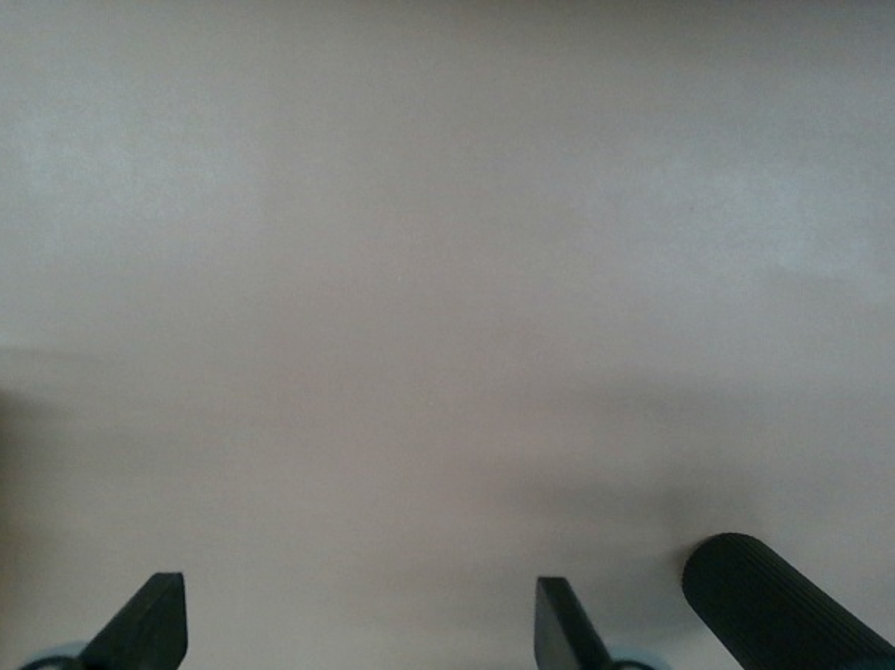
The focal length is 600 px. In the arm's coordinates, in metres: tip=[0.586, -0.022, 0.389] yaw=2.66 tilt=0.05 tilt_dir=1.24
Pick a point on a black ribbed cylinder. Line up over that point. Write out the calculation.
Black ribbed cylinder: at (791, 635)
Spot straight below the gripper: (386, 366)
Gap right in the picture ≈ 0.308 m
Gap up in the picture ≈ -0.189 m
Picture right, in the arm's axes = (cos(yaw), sin(yaw)) = (cos(2.66), sin(2.66)) = (-0.886, 0.463)
Picture up, in the arm's axes = (-sin(yaw), cos(yaw)) = (-0.463, -0.886)
Move = gap right × picture right + gap up × picture up = 0.308 × (-0.886, 0.463) + (-0.189) × (-0.463, -0.886) = (-0.185, 0.310) m
Target = tip + move = (0.586, -0.022) + (-0.185, 0.310) = (0.401, 0.288) m
Length of the move = √((-0.185)² + 0.310²) = 0.361 m
Lined up to begin with (within 0.02 m)? 0.361 ≥ 0.02, so no
